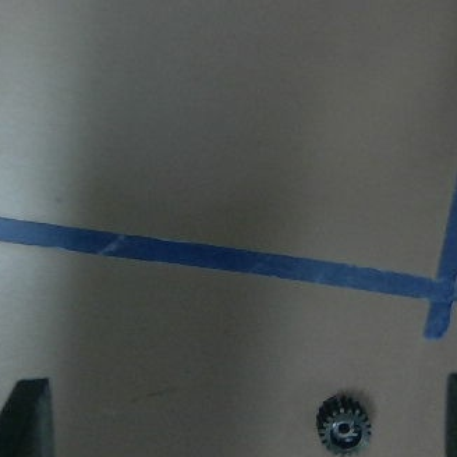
Please report the distance between the fingertips and the small black bearing gear. Report lengths in mm. No need to be exact. -> 137 millimeters
